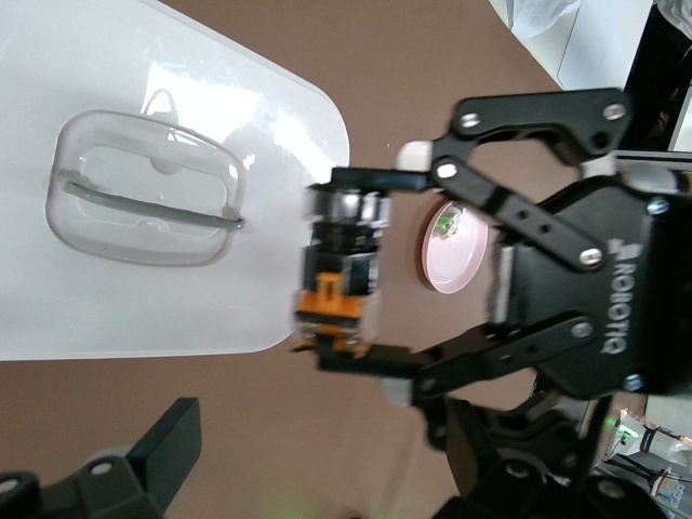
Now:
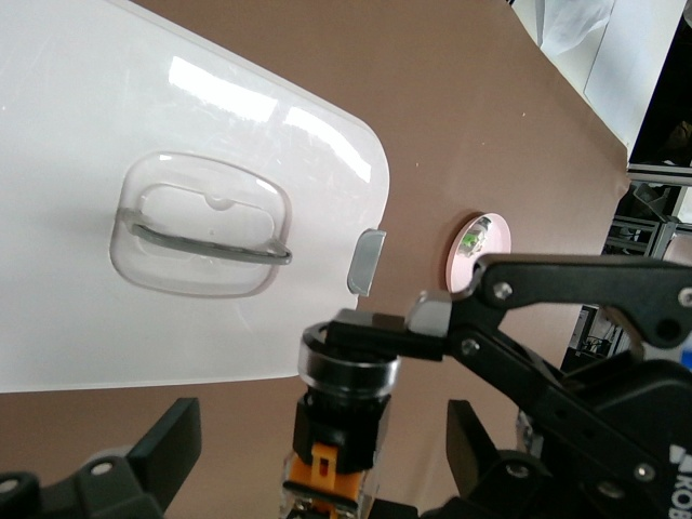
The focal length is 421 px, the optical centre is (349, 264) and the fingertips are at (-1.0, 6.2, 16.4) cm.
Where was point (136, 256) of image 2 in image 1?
[77, 220]
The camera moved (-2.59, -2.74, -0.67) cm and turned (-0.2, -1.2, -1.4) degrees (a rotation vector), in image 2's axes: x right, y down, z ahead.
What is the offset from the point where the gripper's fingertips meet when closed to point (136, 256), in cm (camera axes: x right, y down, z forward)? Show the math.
In image 1: (77, 220)
Lens distortion: small
Corrected for the turn = (77, 220) rotated by (0.2, 1.2, 1.4) degrees = (90, 213)
Disparity in x = 90 - 136 = -46 px
Pixels from centre = 90 - 349 = -259 px
Depth = (focal length · move right - pixels from centre · move ahead) / disparity = (421 · (-2.59) - (-259) · (-0.67)) / (-46) = (-1090.39 - 173.53) / (-46) = -1263.92 / (-46) = 27.5 cm
Right of the camera = (x - centre x) · depth / focal length = (136 - 349) · 27.5 / 421 = -13.9 cm
Down from the camera = (y - centre y) · depth / focal length = (256 - 264) · 27.5 / 421 = -0.5 cm
From the fingertips = (right, down, depth) - fingertips = (-13.9, -0.5, 27.5) - (-1.0, 6.2, 16.4) = (-12.9, -6.7, 11.1) cm
Would closing now pinch that exact spot? no
